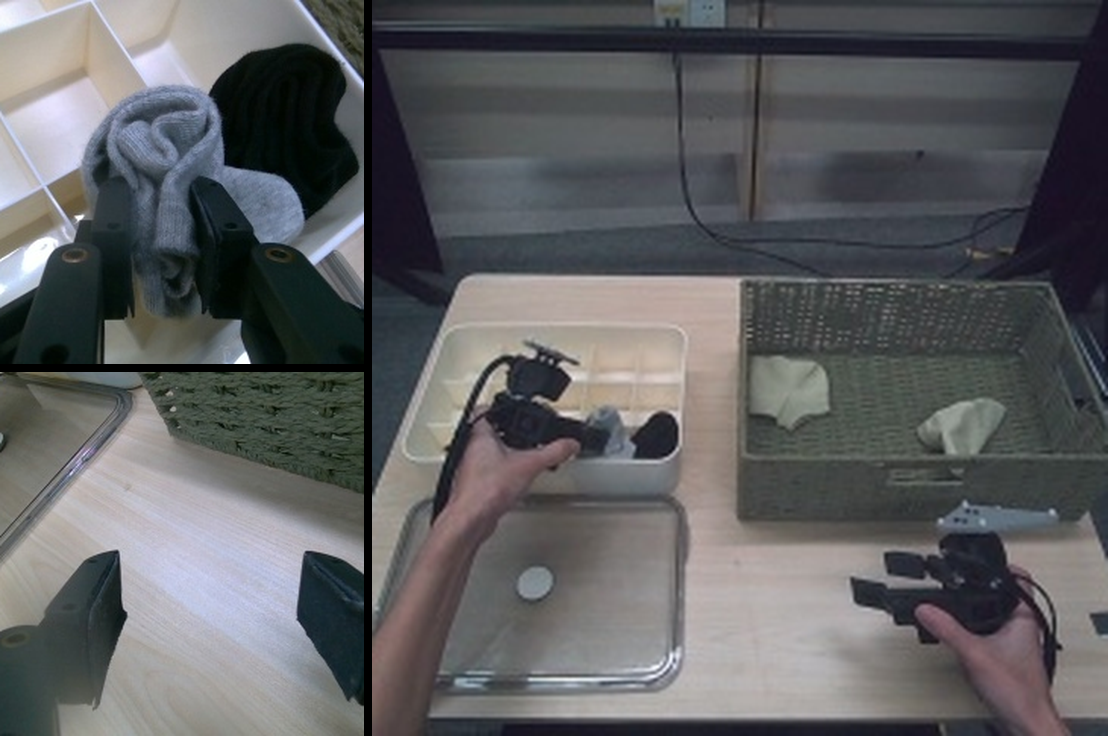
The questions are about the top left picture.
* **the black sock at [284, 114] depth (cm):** 12.8
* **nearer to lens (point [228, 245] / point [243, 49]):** point [228, 245]
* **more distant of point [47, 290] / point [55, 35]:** point [55, 35]
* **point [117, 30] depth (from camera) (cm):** 16.8
